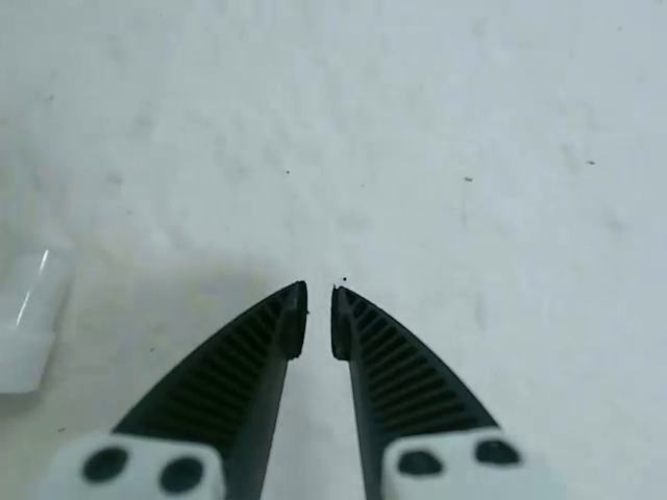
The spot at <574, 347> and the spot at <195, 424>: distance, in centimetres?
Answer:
That's roughly 12.9 centimetres.
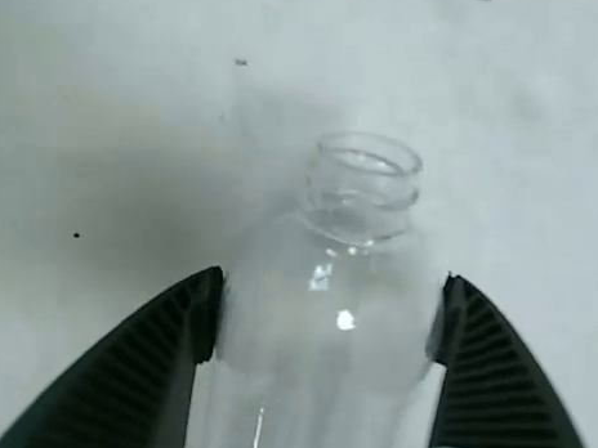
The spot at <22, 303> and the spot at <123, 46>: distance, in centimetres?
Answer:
That's roughly 6.6 centimetres.
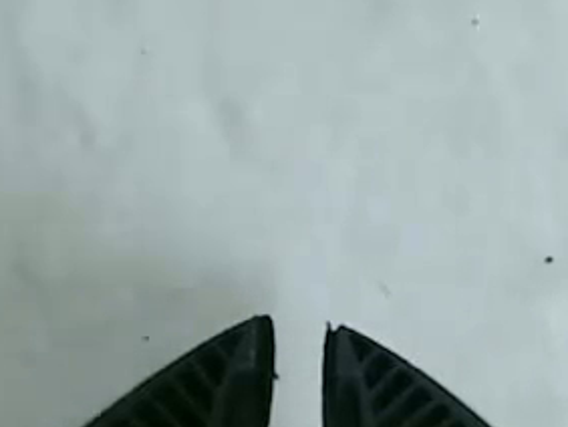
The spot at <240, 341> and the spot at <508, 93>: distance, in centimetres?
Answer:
That's roughly 5.9 centimetres.
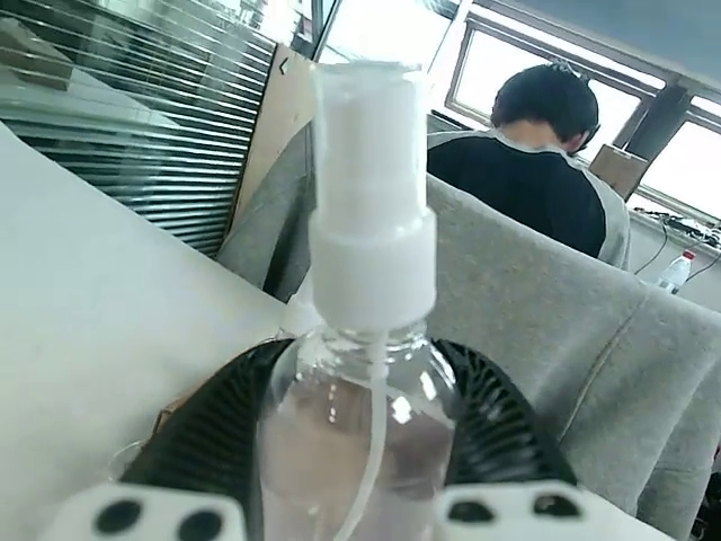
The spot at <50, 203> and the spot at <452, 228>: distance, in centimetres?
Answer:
That's roughly 40.7 centimetres.
